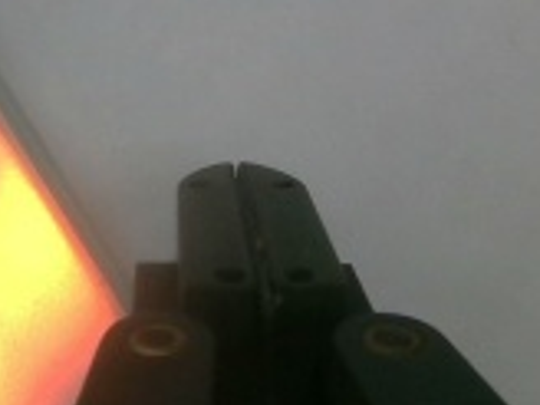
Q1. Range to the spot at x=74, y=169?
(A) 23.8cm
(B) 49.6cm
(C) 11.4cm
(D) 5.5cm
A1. (C)

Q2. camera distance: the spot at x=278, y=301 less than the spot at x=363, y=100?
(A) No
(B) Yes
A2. (B)

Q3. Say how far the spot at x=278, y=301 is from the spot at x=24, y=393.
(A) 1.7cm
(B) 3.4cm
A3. (B)

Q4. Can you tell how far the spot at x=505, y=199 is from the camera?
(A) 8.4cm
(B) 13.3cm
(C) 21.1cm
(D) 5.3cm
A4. (B)

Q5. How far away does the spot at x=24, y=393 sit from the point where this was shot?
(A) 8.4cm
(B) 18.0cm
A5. (A)

